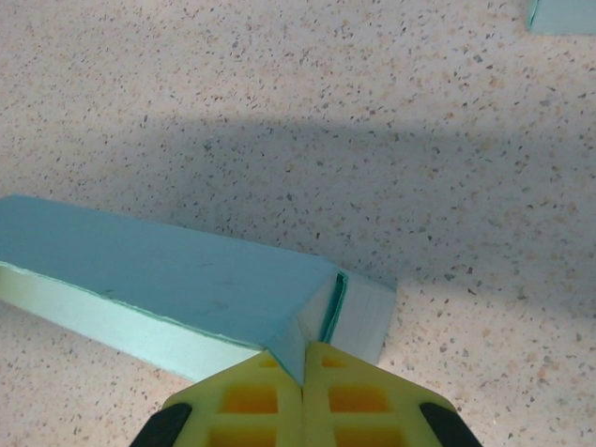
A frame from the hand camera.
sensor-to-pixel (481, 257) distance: 17.5 centimeters
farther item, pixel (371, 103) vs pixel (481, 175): Pixel (371, 103)
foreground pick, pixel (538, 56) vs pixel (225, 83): Pixel (538, 56)
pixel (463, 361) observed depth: 17.1 centimeters
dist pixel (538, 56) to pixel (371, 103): 8.3 centimeters
